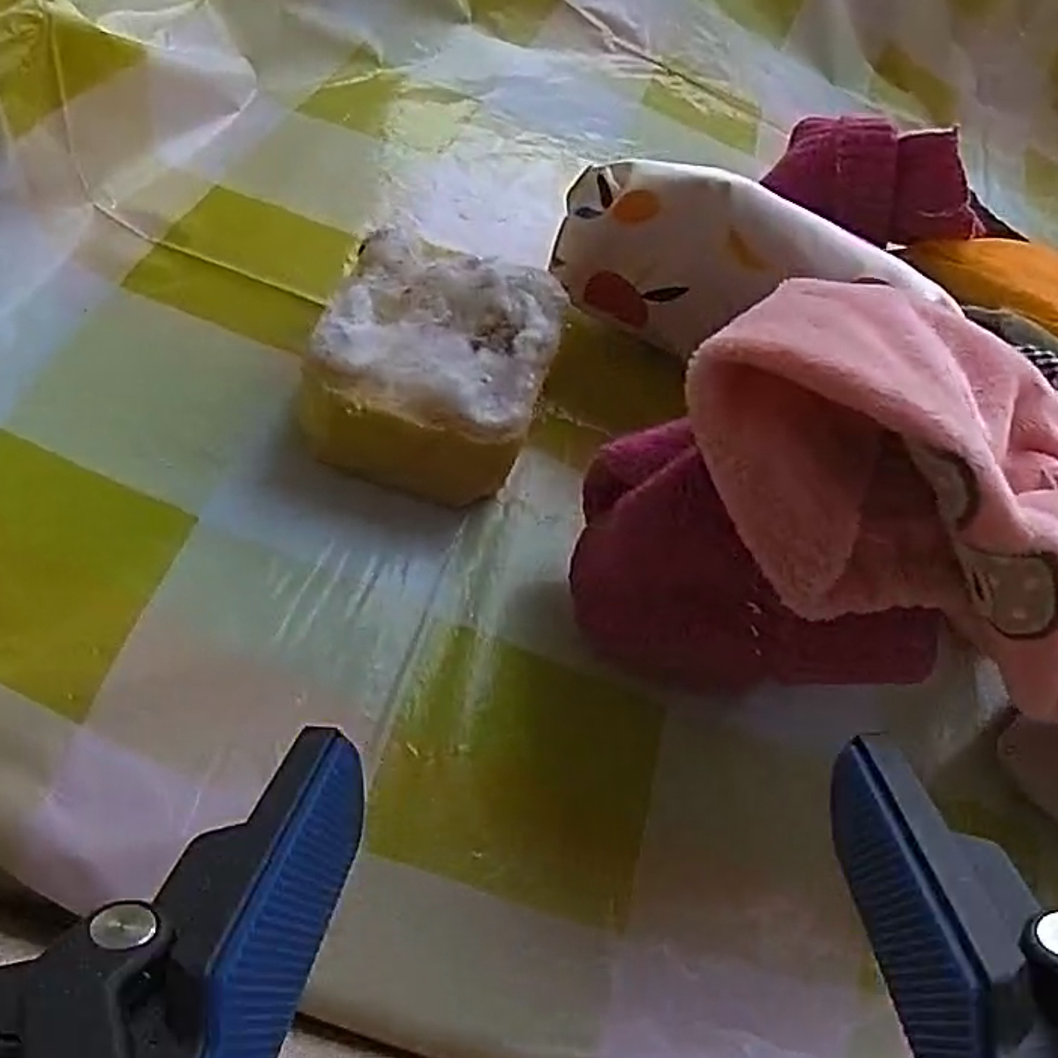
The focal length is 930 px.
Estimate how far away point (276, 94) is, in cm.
29.8
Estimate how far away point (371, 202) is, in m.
0.280
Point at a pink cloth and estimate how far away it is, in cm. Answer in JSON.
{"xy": [889, 452], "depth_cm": 15.5}
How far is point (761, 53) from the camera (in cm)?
45.1
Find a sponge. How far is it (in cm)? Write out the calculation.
Pixel: (428, 357)
Endpoints: (316, 327), (537, 403)
Apparent span = √((537 - 316)² + (403 - 327)²) = 234 px
Actual span ≈ 5.4 cm
Depth = focal length × actual span / apparent span = 930 × 5.4 / 234 = 21.5 cm
